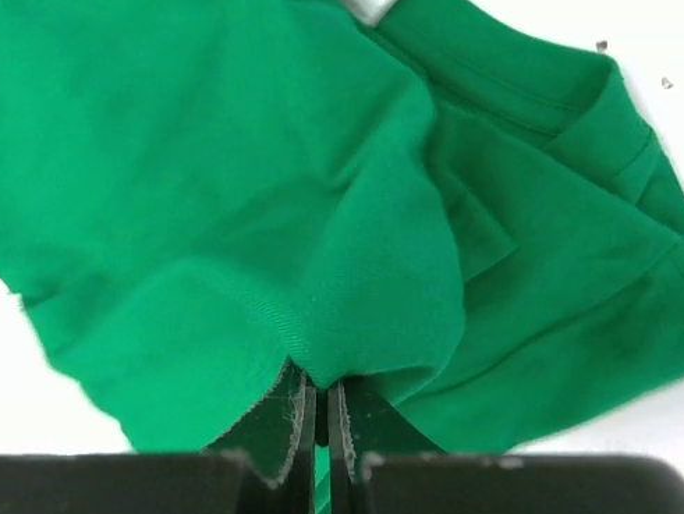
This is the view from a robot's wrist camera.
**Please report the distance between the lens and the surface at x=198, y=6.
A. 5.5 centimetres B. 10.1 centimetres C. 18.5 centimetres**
C.

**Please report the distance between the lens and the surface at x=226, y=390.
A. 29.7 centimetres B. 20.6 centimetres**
B.

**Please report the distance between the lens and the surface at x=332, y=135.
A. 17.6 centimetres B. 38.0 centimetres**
A.

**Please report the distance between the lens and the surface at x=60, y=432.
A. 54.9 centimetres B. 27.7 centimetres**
B.

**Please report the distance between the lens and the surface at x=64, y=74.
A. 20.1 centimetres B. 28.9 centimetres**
A.

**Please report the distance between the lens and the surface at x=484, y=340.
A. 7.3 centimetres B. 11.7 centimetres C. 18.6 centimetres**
C.

